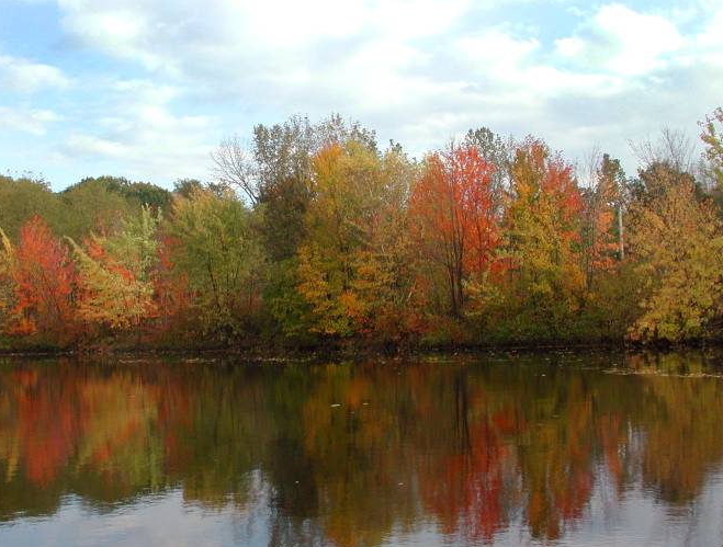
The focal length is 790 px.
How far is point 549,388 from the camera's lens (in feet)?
70.8

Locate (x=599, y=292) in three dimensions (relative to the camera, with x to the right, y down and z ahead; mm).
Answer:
(11251, 881, 36972)

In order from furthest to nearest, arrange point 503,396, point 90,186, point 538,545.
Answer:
point 90,186
point 503,396
point 538,545

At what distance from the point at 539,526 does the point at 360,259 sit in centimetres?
3300

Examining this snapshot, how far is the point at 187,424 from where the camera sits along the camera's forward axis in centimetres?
1882

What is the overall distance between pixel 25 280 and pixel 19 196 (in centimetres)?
1636

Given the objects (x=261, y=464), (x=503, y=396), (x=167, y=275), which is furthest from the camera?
(x=167, y=275)

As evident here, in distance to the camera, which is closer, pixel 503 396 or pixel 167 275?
pixel 503 396

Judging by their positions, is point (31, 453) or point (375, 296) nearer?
point (31, 453)

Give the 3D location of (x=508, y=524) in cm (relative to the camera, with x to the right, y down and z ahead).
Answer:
(174, 297, 923)

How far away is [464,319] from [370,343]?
5.43m

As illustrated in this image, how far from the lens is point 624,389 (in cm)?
2056

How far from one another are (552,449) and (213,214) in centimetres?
3842

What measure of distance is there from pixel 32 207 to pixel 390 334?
4276cm

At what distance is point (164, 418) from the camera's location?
794 inches

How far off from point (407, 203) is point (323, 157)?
5.57 metres

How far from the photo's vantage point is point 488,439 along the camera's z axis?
14577 mm

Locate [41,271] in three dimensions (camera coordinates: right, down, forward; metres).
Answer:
(-23.06, -0.16, 56.88)

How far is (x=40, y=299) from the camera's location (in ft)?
186

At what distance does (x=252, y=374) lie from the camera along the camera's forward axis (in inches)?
1297

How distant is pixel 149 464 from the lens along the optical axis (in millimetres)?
14203

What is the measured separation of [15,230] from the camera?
6787 cm

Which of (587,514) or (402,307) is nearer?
(587,514)
